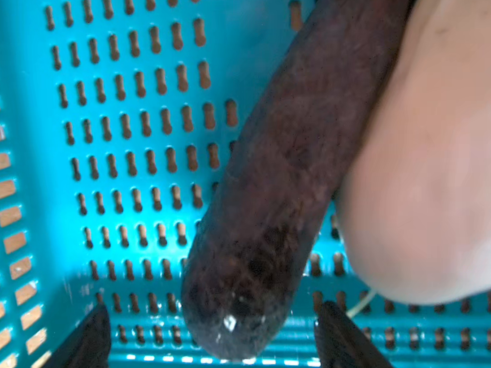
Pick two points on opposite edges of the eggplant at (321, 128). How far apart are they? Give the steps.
Actual size ≈ 3.1 cm
Endpoints: (258, 101), (360, 145)
Apparent size = √((360 − 258)² + (145 − 101)²) = 111 px
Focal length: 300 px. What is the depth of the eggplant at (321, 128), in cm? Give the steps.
Depth = focal length × actual size / apparent size = 300 × 3.1 / 111 = 8.4 cm
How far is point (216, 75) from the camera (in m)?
0.12
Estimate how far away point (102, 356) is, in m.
0.09
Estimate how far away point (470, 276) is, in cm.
7.7
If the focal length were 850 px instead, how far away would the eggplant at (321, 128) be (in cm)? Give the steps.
Depth = focal length × actual size / apparent size = 850 × 3.1 / 111 = 23.7 cm
